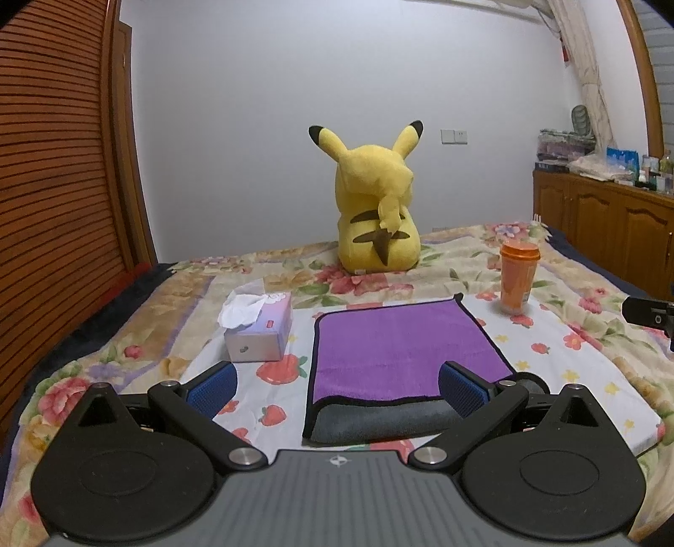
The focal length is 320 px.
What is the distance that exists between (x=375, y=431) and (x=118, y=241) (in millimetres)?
915

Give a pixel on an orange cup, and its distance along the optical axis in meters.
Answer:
(517, 277), 0.515 meters

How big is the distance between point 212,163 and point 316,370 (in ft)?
5.370

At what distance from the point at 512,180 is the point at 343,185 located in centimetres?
152.4

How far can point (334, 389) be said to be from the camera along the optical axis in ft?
1.325

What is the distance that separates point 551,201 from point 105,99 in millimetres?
2262

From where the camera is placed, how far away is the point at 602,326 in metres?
0.467

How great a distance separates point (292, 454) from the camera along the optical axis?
0.061 meters

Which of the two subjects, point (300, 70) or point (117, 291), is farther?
point (300, 70)

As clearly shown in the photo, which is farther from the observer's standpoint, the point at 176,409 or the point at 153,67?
the point at 153,67

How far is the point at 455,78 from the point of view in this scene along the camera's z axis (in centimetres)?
148.3

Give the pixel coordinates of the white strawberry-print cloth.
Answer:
(561, 358)

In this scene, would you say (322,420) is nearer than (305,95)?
Yes

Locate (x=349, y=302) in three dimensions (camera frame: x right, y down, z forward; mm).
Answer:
(20, 27, 721)

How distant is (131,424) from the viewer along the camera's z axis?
63mm

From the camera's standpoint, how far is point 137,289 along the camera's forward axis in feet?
2.505

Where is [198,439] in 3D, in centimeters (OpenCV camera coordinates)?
(-3.4, 3.6, 6.4)

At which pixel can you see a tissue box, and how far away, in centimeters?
[259,330], 47.2 centimeters

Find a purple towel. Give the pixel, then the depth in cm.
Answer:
(395, 349), 48.6 cm

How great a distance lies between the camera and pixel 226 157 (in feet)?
5.348

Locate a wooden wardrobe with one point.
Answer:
[55, 168]

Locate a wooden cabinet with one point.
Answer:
(607, 223)

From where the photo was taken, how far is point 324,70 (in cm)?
146.1
